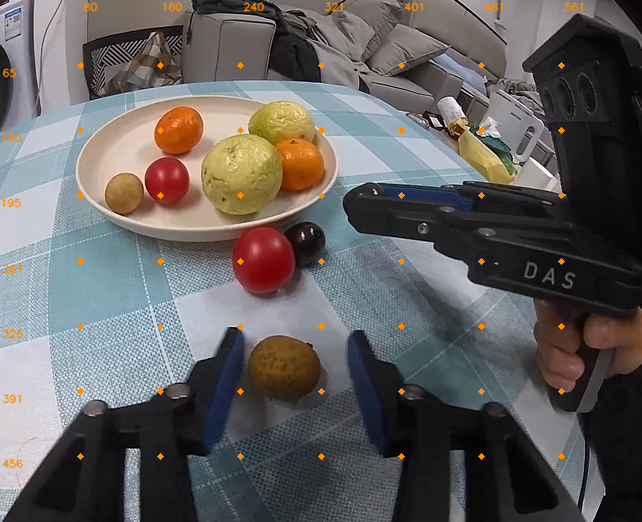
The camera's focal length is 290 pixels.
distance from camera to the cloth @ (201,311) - 132mm
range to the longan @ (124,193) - 137mm
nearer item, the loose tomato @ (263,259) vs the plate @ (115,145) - the loose tomato
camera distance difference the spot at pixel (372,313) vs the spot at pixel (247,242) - 29mm
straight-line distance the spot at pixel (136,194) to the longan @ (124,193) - 8mm
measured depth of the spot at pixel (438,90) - 1300mm
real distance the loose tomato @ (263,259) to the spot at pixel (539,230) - 121mm
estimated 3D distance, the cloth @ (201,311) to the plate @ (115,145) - 171mm
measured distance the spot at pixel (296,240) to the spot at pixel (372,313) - 59mm
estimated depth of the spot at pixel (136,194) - 143mm
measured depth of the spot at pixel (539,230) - 92mm
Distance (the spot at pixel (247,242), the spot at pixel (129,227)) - 64mm
